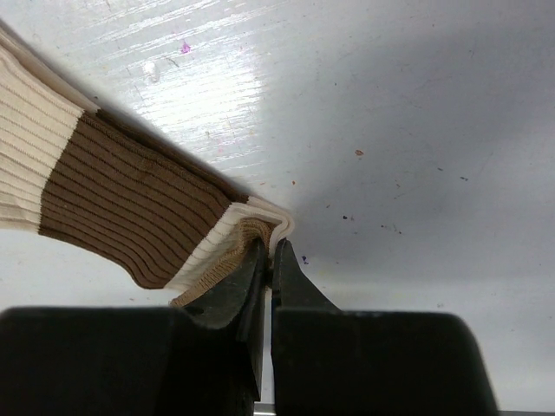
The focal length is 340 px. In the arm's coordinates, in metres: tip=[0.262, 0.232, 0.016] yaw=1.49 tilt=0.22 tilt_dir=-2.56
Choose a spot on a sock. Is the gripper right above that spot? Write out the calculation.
Sock: at (88, 182)
Where the gripper would land: (274, 237)
Error right in the image ~ -0.079 m
Error up in the image ~ 0.026 m
Image right, in the arm's axes = (cos(yaw), sin(yaw)) = (cos(1.49), sin(1.49)) = (0.081, 0.997)
Image up, in the arm's axes = (-sin(yaw), cos(yaw)) = (-0.997, 0.081)
Move = error right * image right + error up * image up = -0.079 * (0.081, 0.997) + 0.026 * (-0.997, 0.081) = (-0.032, -0.077) m
Goal = tip + move = (0.262, 0.232) + (-0.032, -0.077) = (0.230, 0.155) m
Distance to move = sqrt((-0.032)**2 + (-0.077)**2) = 0.083 m
Lined up (within 0.02 m)? 0.083 >= 0.02, so no
